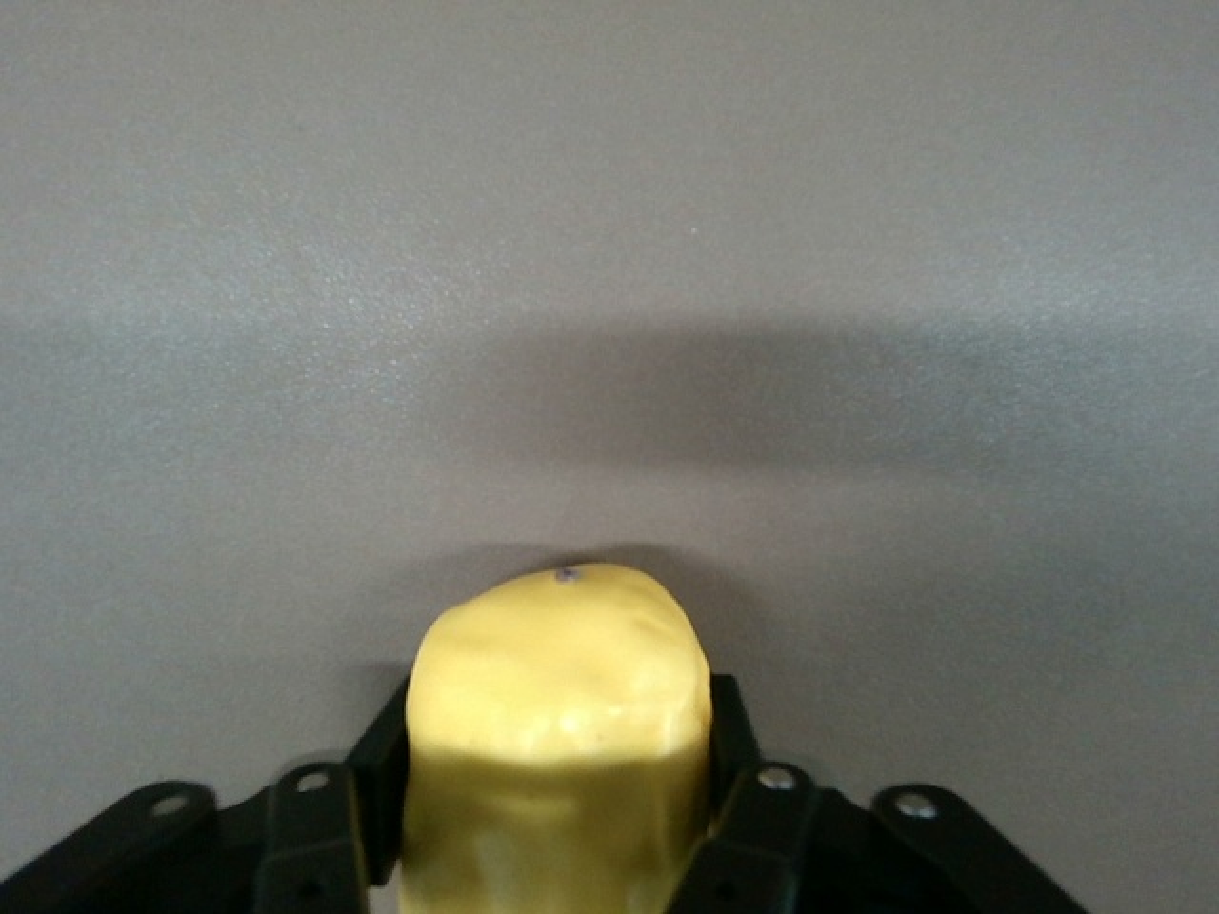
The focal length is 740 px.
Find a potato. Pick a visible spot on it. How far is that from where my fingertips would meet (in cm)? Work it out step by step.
Where the fingertips would meet: pixel (569, 744), depth ≈ 16.4 cm
Potato: pixel (553, 707), depth ≈ 12.4 cm
Ahead = object depth − fingertip depth = 12.4 − 16.4 = -4.0 cm
Right of the fingertips ≈ 0.0 cm
Down from the fingertips ≈ -2.1 cm
Straight-line distance = √(ahead² + right² + down²) = √((-4.0)² + 0.0² + (-2.1)²) = 4.5 cm
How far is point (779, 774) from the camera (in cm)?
11.6
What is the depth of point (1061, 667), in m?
0.158
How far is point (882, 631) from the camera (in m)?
0.157
